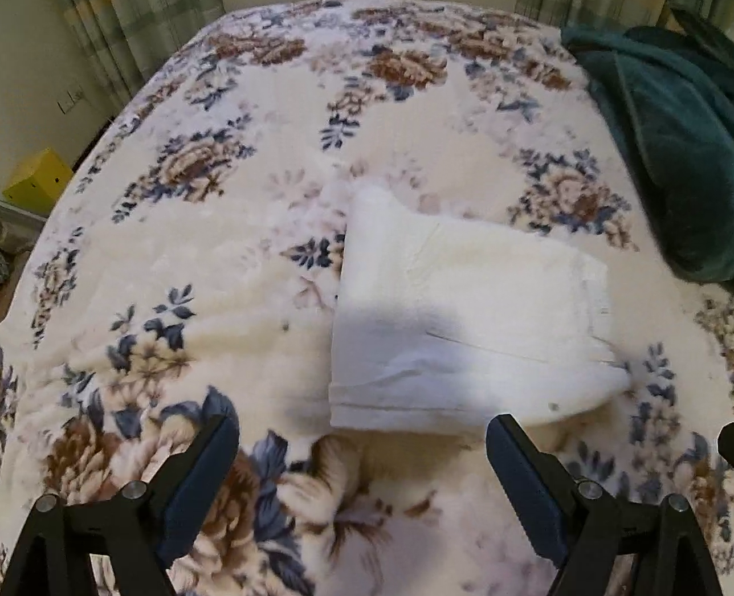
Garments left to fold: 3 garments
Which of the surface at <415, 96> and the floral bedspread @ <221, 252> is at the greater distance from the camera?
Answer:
The surface at <415, 96>
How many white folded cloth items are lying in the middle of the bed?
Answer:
There is one white folded cloth item.
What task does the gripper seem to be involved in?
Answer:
It seems to be folding or picking up a white cloth item on a bed.
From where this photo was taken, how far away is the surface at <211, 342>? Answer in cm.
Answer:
23.6 cm
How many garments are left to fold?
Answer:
There are 3 garments left to fold.
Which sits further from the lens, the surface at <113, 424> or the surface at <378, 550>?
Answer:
The surface at <113, 424>
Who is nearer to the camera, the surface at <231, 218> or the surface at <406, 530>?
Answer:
The surface at <406, 530>
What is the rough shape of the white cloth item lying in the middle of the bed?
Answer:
Roughly rectangular
